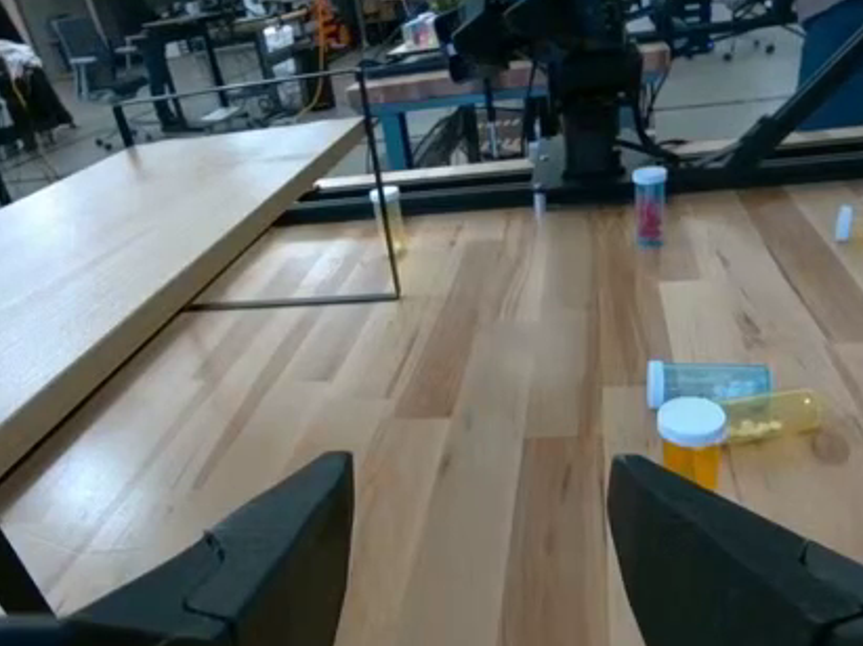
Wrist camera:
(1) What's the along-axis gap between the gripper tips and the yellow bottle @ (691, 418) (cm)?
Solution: 15.3 cm
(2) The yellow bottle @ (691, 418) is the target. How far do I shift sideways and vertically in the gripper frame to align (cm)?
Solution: right: 9.3 cm, then down: 5.6 cm
